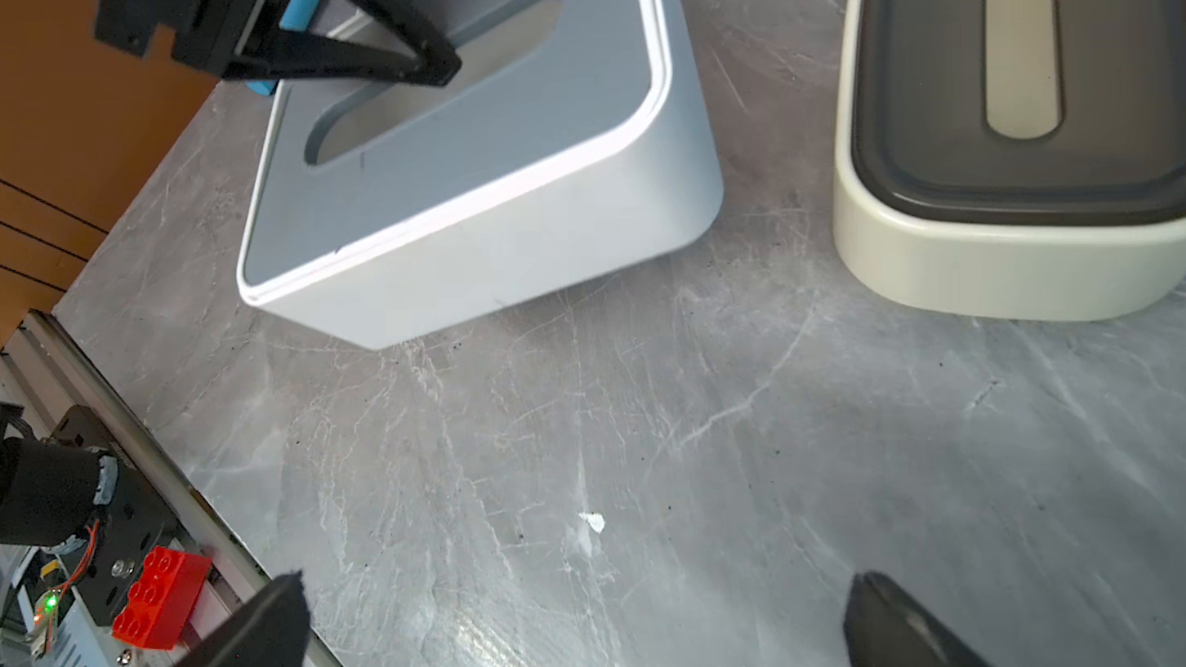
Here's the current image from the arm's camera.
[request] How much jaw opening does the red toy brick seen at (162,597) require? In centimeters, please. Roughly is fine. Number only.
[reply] 4
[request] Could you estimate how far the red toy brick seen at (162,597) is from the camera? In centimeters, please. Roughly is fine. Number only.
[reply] 33
